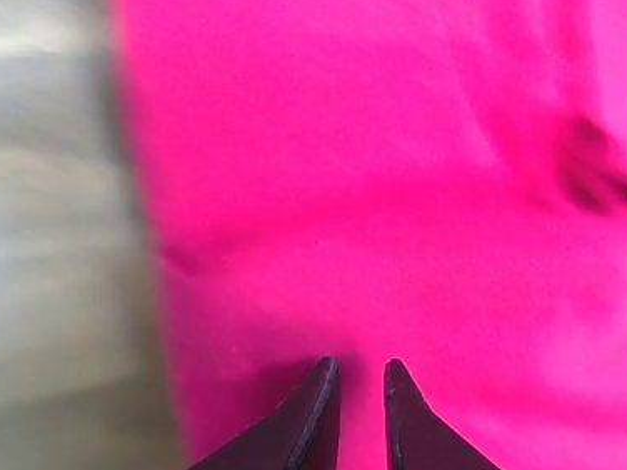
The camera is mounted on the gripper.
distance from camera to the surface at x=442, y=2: 6.2 in
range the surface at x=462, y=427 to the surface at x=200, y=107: 3.9 in
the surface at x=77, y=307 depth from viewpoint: 5.6 in
